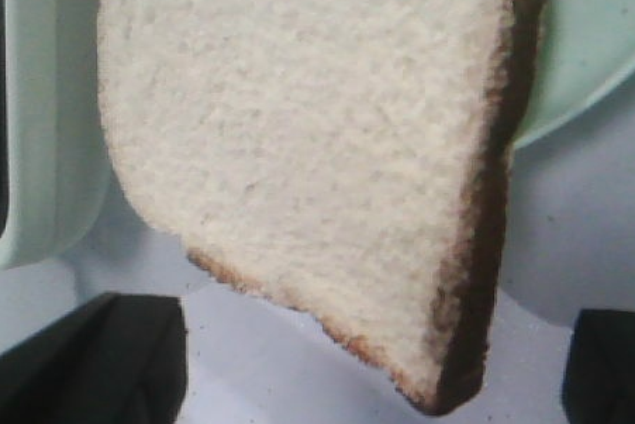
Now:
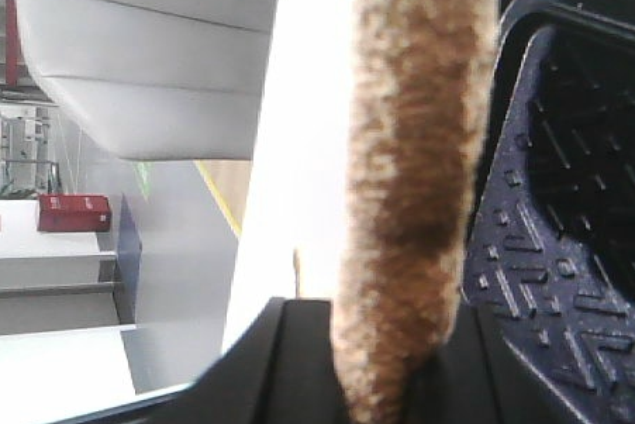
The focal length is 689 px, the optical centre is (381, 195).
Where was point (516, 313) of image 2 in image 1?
out of view
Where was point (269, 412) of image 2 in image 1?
on the gripper
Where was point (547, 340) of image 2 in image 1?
out of view
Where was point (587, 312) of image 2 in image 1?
out of view
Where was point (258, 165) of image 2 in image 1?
out of view
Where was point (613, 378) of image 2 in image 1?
out of view
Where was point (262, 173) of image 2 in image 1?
out of view
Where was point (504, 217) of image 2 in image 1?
out of view
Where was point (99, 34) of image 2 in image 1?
out of view
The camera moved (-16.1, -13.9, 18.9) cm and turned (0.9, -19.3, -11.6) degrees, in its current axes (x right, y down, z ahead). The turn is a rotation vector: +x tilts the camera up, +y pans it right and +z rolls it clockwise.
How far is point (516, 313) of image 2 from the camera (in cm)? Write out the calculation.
Same point in image 1: out of view, so can't triangulate
Estimated depth ≈ 21.4 cm
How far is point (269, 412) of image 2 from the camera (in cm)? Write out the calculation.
Same point in image 1: it moves with the camera, so can't triangulate
Estimated depth ≈ 8.6 cm
